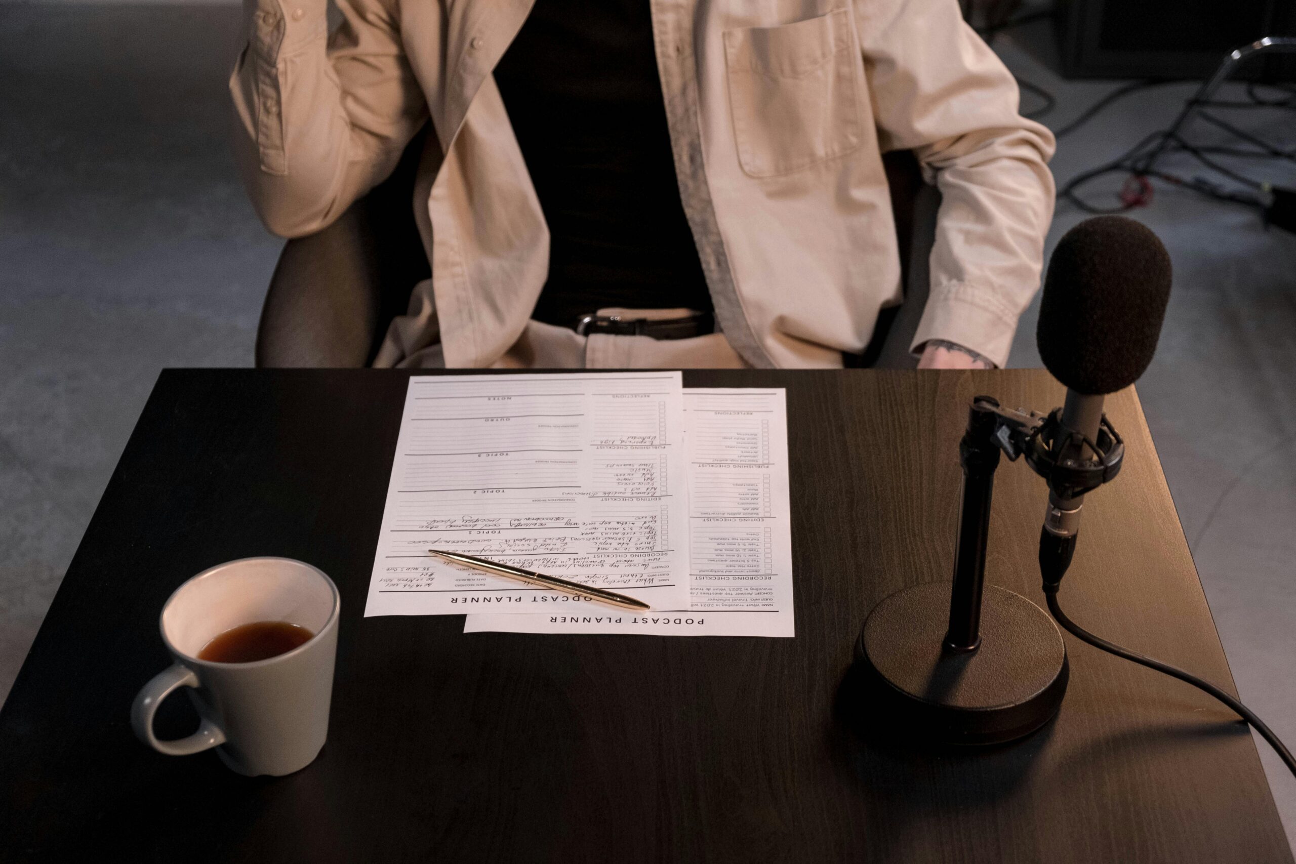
please estimate depth for the shirt chest pocket
164 centimeters
Which object has the greater depth, the white ceramic mug or the handwritten note on paper located at (535,491)?
The handwritten note on paper
Compute the norm of the vector from the white ceramic mug located at (253,691) to the handwritten note on paper located at (535,491).
32 centimeters
how far between the microphone stand pole located at (949,619) and the gold ballpoint pen located at (542,580)
27 centimeters
